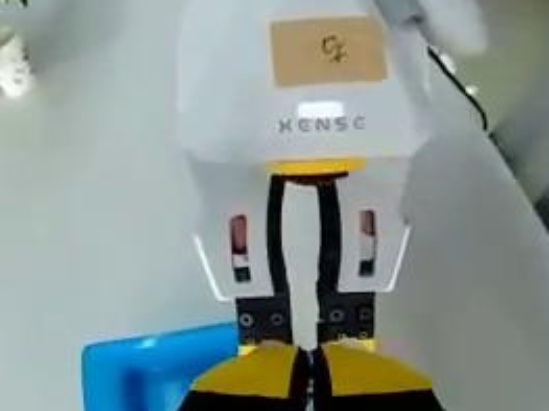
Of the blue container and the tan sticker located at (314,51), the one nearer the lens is the tan sticker.
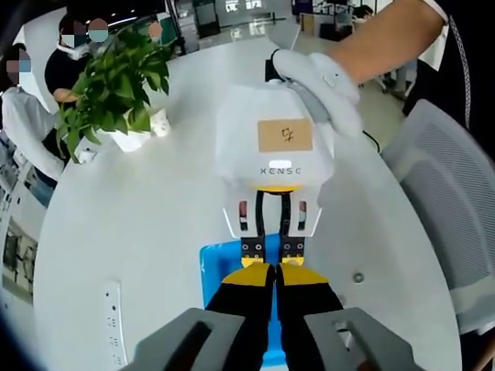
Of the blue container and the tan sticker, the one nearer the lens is the tan sticker.
